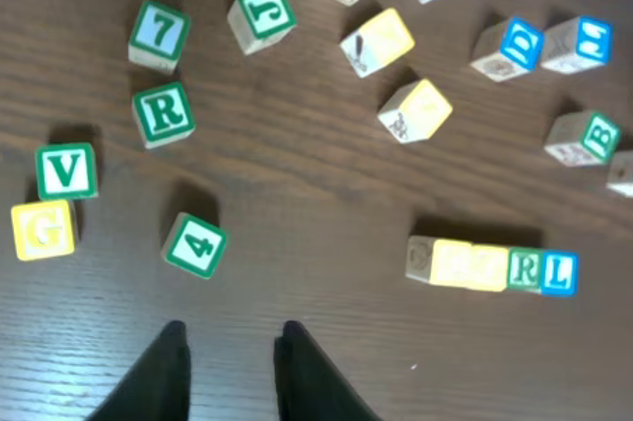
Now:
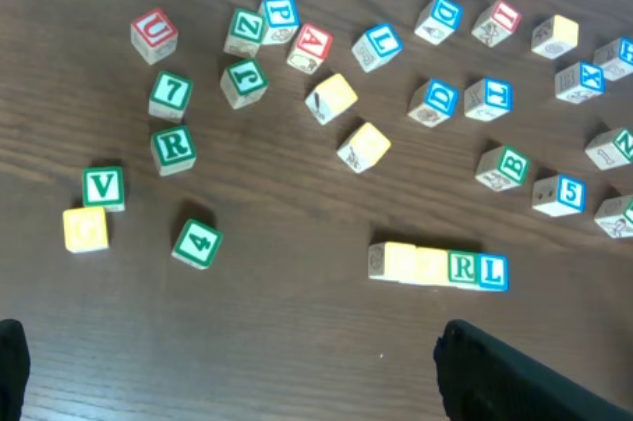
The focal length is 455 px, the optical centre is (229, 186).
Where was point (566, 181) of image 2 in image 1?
out of view
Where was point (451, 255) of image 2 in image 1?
[512, 254]
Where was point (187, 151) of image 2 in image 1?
[182, 120]
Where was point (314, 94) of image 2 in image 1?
[356, 36]
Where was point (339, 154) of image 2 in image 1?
[381, 118]
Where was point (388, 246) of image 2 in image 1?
[438, 244]
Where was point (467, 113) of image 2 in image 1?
[545, 63]
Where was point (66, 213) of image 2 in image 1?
[15, 211]
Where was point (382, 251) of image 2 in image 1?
[429, 250]
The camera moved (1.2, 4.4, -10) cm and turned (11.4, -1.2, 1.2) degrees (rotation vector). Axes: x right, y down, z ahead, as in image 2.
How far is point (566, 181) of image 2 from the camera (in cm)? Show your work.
Same point in image 1: out of view, so can't triangulate
Depth by eye ≈ 43.8 cm
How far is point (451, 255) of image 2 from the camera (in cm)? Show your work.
Same point in image 1: (512, 254)
Lens distortion: small
Corrected for the turn = (512, 254) rotated by (-11.4, 1.2, -1.2) degrees = (543, 346)
Parallax in x = 543 − 451 = 92 px
Pixels from centre = 543 − 229 = 314 px
Depth = (focal length × move right − pixels from centre × move ahead) ÷ parallax = (455 × 1.2 − 314 × (-10)) ÷ 92 = (546 − (-3140)) ÷ 92 = 3686 ÷ 92 = 40.1 cm
